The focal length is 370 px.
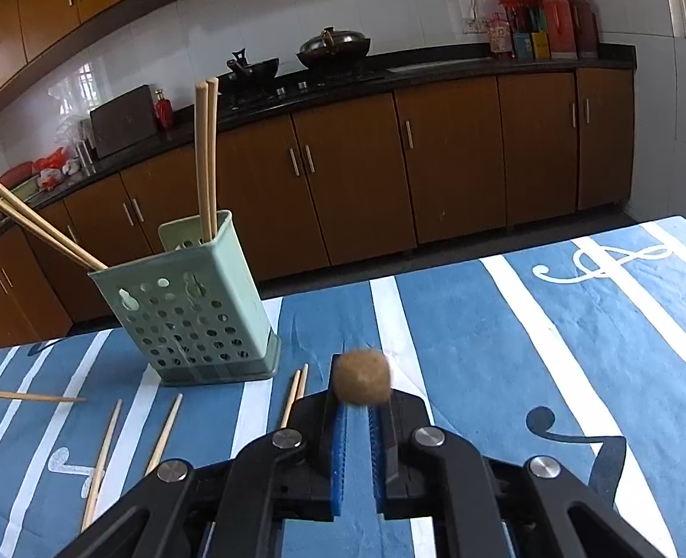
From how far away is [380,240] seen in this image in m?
1.540

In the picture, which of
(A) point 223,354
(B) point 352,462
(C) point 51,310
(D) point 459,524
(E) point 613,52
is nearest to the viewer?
(D) point 459,524

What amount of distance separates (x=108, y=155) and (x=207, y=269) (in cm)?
196.9

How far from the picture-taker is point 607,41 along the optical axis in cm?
118.3

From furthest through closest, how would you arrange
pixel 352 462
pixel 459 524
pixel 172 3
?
pixel 172 3 → pixel 352 462 → pixel 459 524

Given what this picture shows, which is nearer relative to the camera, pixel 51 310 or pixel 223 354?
pixel 223 354

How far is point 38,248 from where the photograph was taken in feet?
4.743

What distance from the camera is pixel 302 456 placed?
0.241 feet

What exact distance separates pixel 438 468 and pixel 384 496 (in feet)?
0.039

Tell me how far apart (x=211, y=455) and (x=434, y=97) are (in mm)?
1321

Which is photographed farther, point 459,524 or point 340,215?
point 340,215

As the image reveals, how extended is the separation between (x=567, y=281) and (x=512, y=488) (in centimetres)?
35.0

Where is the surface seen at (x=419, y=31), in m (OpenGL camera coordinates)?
(0.370, 1.232, -1.529)

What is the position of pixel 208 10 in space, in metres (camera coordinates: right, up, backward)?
(-0.691, 1.335, -1.423)

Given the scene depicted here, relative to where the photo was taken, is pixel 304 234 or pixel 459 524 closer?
pixel 459 524

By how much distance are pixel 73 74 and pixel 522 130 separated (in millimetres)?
2373

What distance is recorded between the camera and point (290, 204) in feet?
4.681

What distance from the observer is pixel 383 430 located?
0.259 feet

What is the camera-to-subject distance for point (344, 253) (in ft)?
5.131

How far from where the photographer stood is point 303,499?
0.062m

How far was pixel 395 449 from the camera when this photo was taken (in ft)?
0.238

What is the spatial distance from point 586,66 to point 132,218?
202.5 cm

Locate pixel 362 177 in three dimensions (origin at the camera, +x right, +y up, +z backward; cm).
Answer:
(7.3, 38.5, -138.2)
